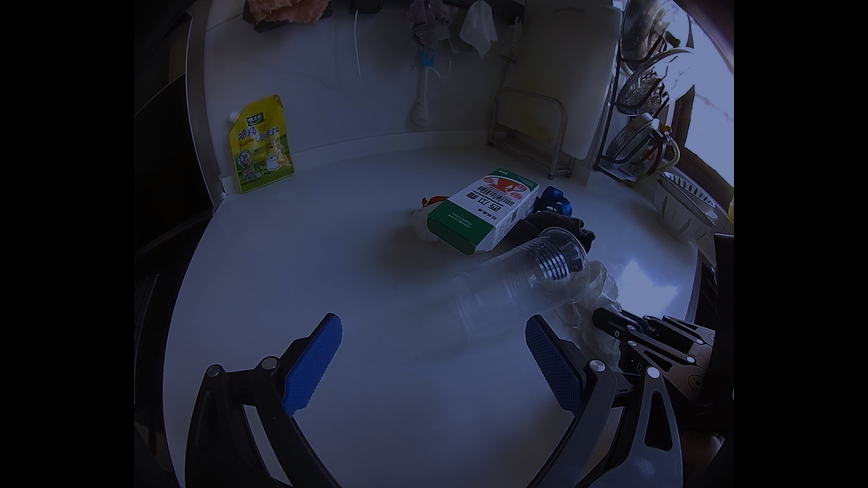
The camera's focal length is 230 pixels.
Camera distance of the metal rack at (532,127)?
Around 42 cm
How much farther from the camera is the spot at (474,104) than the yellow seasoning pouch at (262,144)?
Around 16 cm
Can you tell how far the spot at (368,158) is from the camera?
Around 44 cm
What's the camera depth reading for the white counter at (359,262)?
Around 22 cm
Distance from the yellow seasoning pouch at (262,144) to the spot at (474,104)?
Around 49 cm
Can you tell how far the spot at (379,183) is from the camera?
Around 35 cm
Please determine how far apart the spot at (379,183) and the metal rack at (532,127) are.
Around 35 cm
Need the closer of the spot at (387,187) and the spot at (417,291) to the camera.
The spot at (417,291)
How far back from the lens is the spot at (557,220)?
Around 21 cm
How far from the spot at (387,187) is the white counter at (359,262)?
Around 16 cm
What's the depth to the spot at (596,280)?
Around 17 cm
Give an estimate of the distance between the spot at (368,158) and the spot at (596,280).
Around 45 cm
